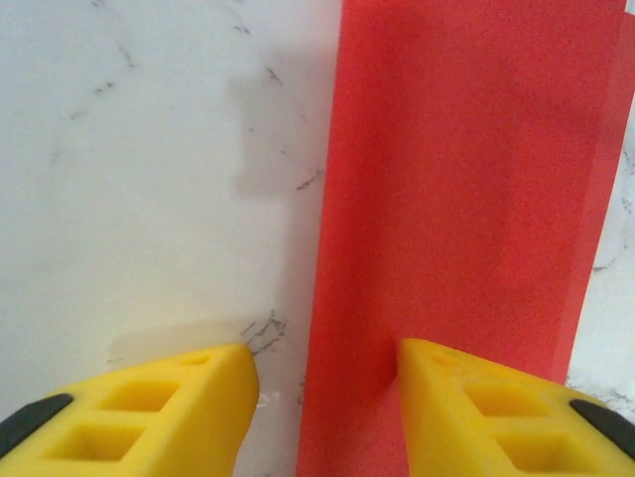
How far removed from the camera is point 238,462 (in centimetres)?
9.4

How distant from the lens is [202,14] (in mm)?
72

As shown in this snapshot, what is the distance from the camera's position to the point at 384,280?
0.314 ft

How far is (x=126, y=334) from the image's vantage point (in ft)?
0.260

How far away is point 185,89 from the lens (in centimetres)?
7.3

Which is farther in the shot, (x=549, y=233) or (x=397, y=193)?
(x=549, y=233)

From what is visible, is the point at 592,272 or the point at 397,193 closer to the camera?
the point at 397,193

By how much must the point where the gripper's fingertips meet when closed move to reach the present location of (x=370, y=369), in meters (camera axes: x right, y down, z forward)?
(0.013, 0.004, 0.004)

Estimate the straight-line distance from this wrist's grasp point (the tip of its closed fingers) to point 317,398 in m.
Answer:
0.010

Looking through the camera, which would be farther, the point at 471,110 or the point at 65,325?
the point at 471,110

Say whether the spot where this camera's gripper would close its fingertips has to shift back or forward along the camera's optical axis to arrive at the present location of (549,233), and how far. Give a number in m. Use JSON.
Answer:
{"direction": "forward", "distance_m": 0.018}

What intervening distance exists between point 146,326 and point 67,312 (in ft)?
0.048

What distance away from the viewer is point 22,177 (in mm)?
68

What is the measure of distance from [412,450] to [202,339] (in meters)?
0.051

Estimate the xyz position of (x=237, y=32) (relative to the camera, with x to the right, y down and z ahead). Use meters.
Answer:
(-0.015, -0.039, 0.074)

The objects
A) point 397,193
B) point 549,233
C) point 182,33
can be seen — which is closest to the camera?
point 182,33

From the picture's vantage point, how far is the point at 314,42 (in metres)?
0.080

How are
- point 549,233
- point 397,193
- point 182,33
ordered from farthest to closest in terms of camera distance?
point 549,233
point 397,193
point 182,33

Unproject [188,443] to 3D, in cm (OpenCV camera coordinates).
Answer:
(-2.0, 3.2, 6.0)

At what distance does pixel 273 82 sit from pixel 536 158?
0.075m

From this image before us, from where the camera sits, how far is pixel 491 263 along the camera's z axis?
0.352 feet

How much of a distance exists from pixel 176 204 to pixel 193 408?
3.8cm

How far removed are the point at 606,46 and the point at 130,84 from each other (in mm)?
122

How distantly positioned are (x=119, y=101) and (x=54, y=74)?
11mm

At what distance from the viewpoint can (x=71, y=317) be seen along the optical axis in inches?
2.96

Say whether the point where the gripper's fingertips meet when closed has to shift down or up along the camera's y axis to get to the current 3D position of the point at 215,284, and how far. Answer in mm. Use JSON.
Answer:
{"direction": "up", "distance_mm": 19}

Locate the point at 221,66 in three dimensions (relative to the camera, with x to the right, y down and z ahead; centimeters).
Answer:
(-1.8, -3.3, 7.5)
